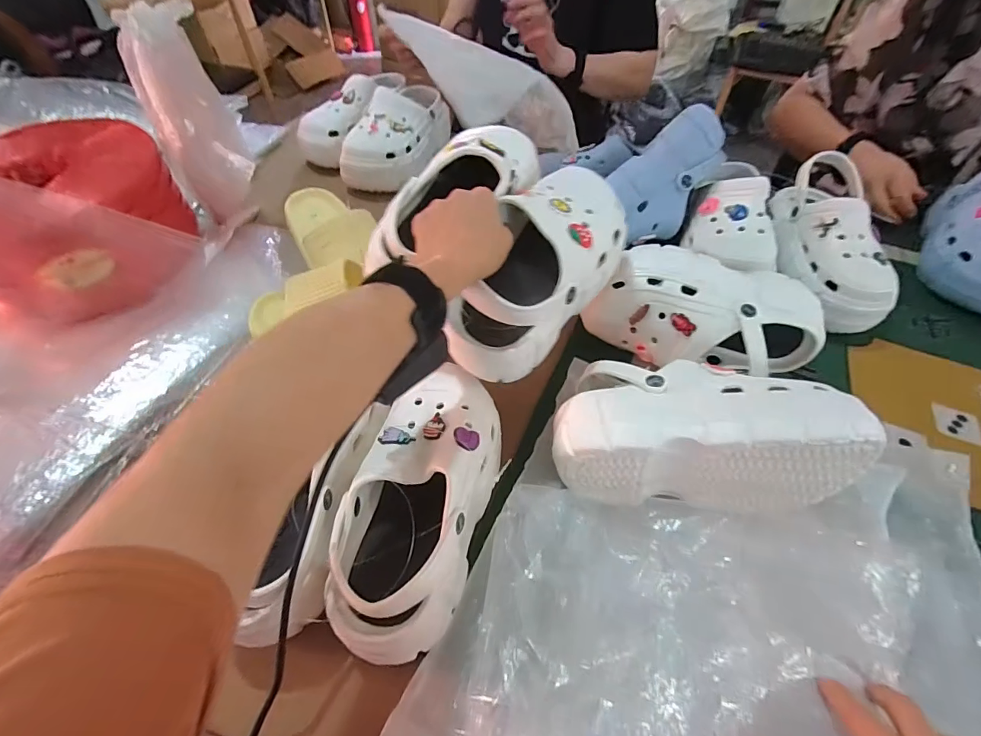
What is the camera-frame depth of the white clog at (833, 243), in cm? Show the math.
Edges: (804, 162), (868, 330)
True span parallel to the image plane ≈ 23.4 cm
Apparent span = √((868 - 804)² + (330 - 162)²) = 180 px
Focal length ≈ 450 px
Distance = focal length × true span / apparent span = 450 × 23.4 / 180 = 58.5 cm
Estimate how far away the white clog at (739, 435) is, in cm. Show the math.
Edges: (552, 423), (886, 446)
True span parallel to the image plane ≈ 29.8 cm
Apparent span = √((886 - 552)² + (446 - 423)²) = 335 px
Distance = focal length × true span / apparent span = 450 × 29.8 / 335 = 40.0 cm
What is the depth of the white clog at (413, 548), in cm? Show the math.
Edges: (457, 366), (365, 661)
True span parallel to the image plane ≈ 25.9 cm
Apparent span = √((457 - 365)² + (661 - 366)²) = 309 px
Distance = focal length × true span / apparent span = 450 × 25.9 / 309 = 37.7 cm
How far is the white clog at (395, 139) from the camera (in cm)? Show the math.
Edges: (343, 139), (449, 139)
True span parallel to the image plane ≈ 18.4 cm
Apparent span = 449 - 343 = 106 px
Distance = focal length × true span / apparent span = 450 × 18.4 / 106 = 78.1 cm
